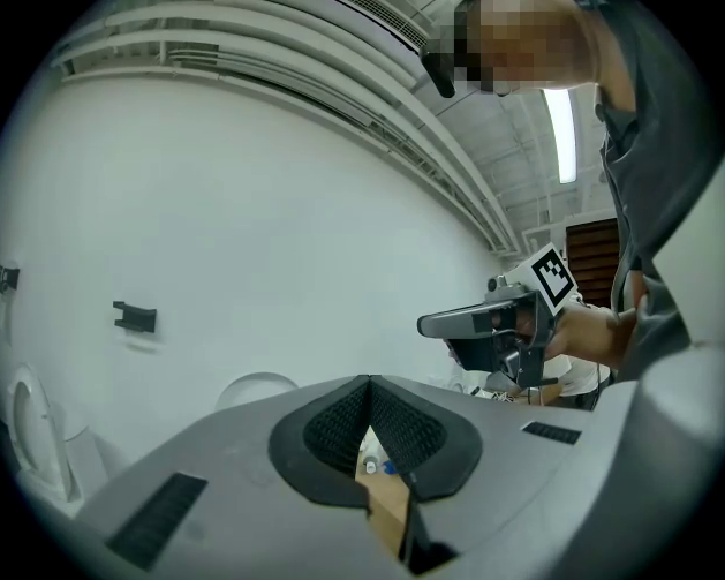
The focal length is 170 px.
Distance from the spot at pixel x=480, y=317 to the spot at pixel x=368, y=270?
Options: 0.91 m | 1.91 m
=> 0.91 m
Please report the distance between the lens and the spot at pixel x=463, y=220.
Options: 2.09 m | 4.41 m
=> 2.09 m
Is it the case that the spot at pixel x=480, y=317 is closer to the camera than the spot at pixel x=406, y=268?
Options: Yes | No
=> Yes
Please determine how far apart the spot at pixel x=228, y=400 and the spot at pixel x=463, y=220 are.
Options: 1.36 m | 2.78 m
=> 2.78 m
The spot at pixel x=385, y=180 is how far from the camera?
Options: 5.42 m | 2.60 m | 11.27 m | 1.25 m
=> 1.25 m
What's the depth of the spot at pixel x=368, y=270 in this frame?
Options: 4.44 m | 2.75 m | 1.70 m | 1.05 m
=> 1.05 m
